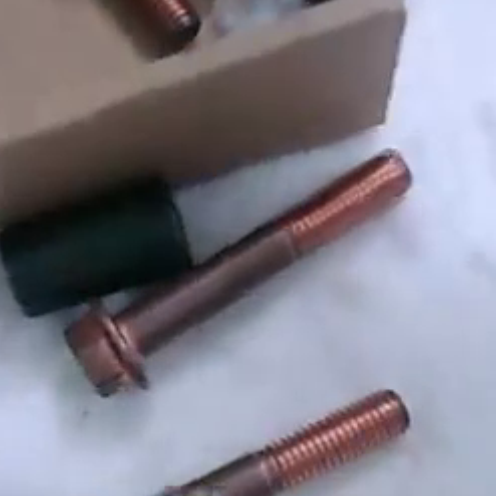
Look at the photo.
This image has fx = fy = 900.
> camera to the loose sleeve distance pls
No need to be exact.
0.21m
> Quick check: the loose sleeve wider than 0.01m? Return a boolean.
true
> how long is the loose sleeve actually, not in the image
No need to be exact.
0.04m
